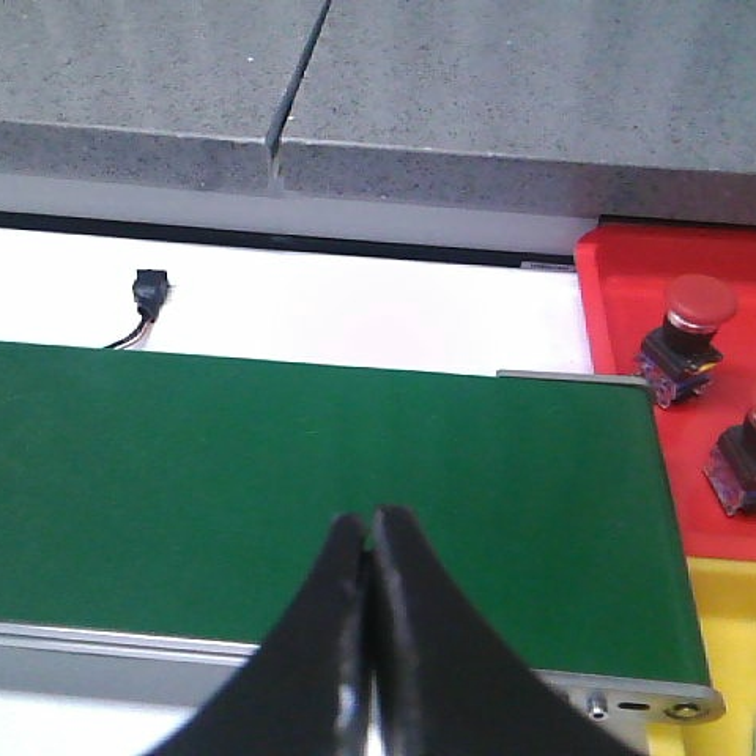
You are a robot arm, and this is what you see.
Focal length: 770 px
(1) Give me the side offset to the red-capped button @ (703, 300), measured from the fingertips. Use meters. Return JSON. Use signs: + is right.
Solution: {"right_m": 0.177}
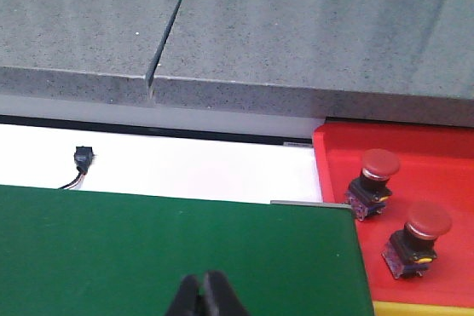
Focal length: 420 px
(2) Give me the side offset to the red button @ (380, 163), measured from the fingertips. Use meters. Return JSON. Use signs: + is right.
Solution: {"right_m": 0.178}
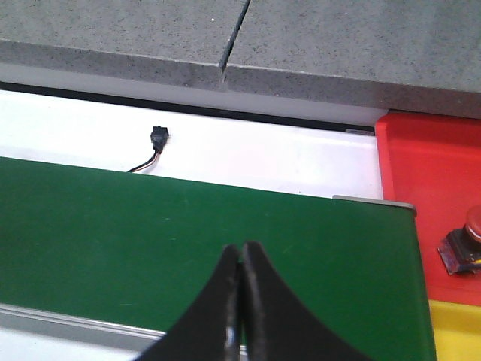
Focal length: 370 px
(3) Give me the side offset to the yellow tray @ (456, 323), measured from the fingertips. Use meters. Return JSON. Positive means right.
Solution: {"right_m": 0.195}
